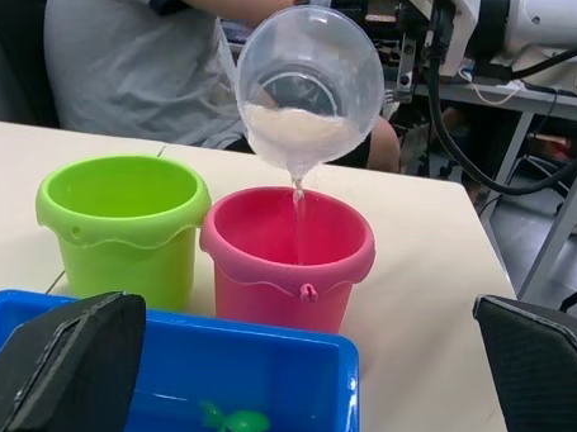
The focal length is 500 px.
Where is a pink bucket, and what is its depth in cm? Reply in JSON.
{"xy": [265, 285], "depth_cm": 30.4}
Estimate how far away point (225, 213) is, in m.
0.35
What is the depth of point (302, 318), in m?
0.32
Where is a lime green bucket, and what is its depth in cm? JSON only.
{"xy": [118, 238], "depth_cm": 31.3}
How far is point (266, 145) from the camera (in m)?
0.35
